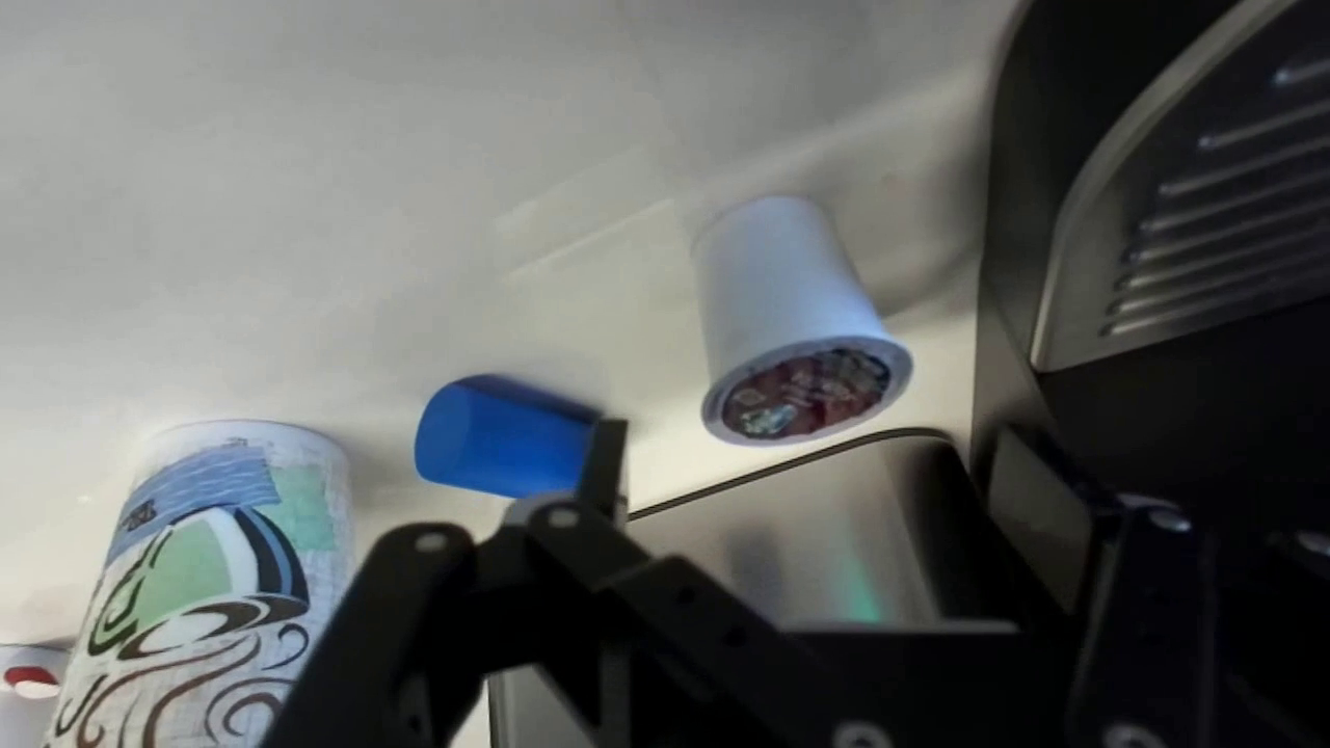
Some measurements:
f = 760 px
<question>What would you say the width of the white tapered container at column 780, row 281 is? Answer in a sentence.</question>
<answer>The real-world width of the white tapered container at column 780, row 281 is close to 3.8 cm.</answer>
